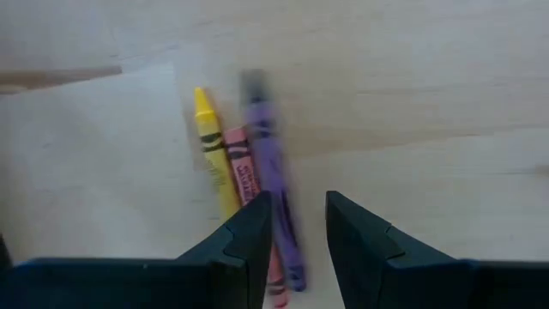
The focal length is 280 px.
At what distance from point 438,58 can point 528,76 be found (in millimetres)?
32

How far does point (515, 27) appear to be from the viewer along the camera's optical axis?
9.5 cm

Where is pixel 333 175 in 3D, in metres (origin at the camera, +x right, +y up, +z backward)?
(0.023, -0.008, -0.114)

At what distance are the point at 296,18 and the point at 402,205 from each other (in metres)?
0.085

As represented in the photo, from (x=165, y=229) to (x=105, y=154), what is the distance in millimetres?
43

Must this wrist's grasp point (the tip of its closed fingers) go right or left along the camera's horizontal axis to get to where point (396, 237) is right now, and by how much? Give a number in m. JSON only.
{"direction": "right", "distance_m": 0.019}

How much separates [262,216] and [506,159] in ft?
0.319

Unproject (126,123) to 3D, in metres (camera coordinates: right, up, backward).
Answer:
(-0.065, 0.014, -0.119)

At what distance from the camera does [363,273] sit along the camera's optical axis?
0.232ft

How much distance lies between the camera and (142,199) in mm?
127

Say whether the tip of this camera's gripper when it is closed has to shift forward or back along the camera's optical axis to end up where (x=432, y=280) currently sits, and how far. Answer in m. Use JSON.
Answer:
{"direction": "back", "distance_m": 0.064}

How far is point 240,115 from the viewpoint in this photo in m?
0.113

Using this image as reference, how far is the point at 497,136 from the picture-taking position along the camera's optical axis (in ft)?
0.341

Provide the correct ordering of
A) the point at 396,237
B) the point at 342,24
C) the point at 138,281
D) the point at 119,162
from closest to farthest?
the point at 138,281 → the point at 396,237 → the point at 342,24 → the point at 119,162

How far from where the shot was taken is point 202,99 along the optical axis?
0.111 m

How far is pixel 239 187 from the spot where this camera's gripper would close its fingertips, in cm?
2.7

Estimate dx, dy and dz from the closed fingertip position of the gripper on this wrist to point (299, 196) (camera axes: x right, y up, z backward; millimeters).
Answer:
(0, 2, -8)

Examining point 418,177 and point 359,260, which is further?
point 418,177

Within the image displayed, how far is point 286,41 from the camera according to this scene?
0.105 meters

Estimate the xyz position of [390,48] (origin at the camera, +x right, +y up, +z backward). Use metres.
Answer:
(0.042, 0.040, -0.101)

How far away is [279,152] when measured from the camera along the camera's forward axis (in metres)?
0.113

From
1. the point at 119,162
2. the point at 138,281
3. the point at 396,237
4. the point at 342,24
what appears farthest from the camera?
the point at 119,162

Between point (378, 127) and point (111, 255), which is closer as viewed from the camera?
point (378, 127)

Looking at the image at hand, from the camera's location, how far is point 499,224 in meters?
0.111

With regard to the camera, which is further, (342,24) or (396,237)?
(342,24)

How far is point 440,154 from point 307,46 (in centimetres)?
6.6

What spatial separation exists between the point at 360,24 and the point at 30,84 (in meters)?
0.140
